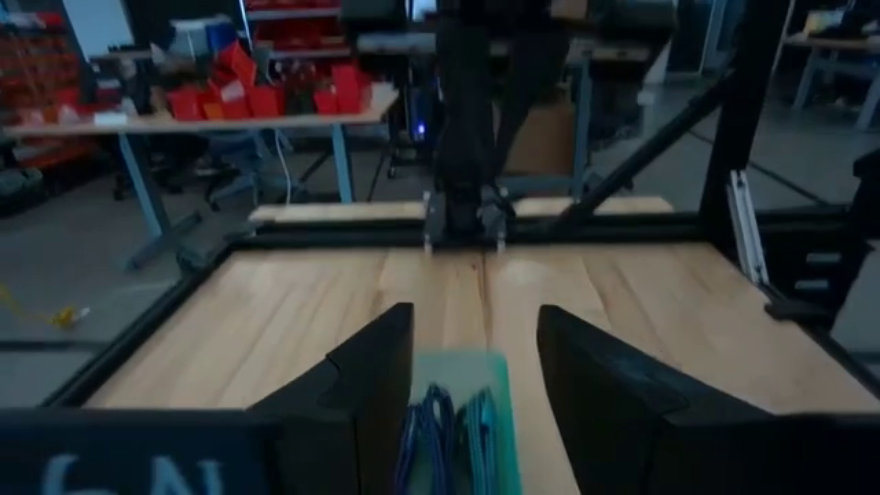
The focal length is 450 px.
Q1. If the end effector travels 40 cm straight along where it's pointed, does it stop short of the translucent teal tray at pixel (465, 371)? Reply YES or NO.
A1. NO.

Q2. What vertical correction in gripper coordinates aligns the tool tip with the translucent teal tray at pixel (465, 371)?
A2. Down by 16.4 cm.

